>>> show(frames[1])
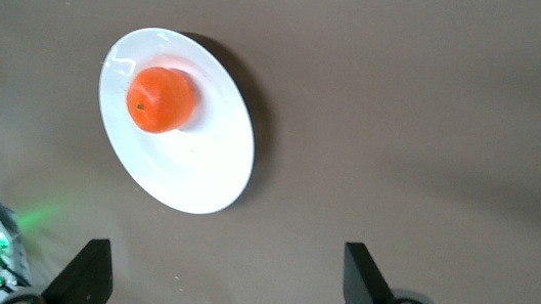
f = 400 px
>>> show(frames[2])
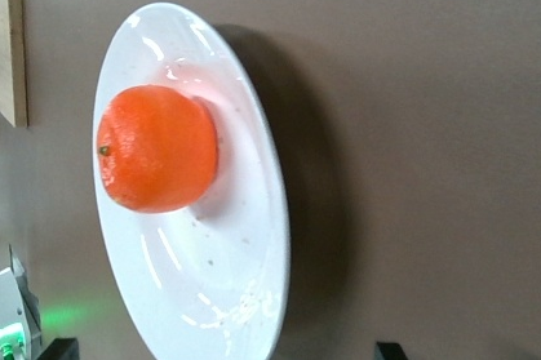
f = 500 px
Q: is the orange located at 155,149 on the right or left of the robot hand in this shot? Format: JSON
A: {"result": "left"}
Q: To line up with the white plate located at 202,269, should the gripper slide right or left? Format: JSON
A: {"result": "left"}
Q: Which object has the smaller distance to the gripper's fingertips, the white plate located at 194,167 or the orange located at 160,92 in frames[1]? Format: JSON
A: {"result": "orange"}
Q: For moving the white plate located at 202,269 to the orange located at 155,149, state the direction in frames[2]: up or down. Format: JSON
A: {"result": "up"}
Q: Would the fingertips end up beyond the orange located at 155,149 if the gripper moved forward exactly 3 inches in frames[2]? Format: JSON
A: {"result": false}
